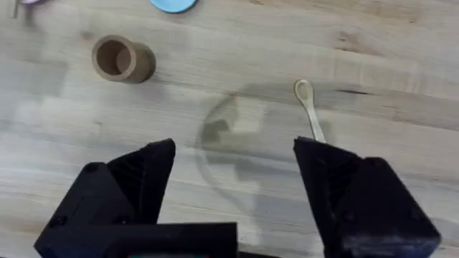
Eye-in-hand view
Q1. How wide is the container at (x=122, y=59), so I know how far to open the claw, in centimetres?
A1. about 5.5 cm

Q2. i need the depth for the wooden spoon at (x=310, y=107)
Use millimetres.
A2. about 395 mm

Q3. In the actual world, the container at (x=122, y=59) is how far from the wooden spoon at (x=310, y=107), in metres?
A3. about 0.291 m

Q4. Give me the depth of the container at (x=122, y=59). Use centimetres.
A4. about 39.3 cm

